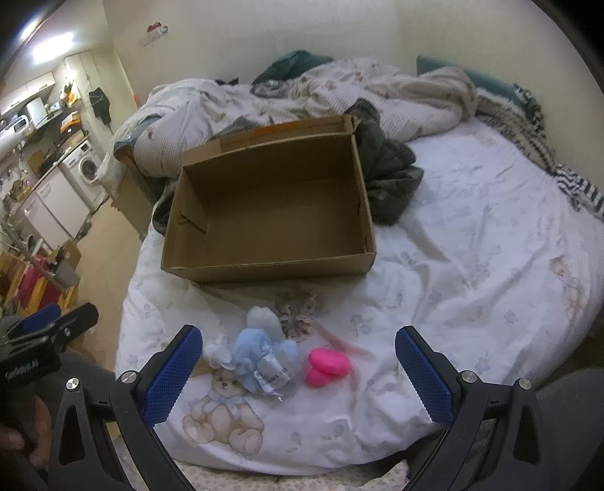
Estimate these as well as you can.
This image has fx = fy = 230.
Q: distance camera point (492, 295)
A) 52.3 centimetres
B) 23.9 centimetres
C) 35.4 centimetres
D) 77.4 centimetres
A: B
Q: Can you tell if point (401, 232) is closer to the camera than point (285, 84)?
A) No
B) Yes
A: B
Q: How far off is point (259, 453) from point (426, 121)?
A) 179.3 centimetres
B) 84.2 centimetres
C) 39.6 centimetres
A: B
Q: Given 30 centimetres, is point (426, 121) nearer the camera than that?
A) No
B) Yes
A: A
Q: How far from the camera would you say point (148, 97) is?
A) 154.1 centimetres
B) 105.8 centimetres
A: B
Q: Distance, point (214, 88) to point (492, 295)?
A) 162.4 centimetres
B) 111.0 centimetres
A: B
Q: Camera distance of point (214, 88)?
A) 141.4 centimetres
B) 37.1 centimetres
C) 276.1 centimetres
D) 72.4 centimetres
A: D
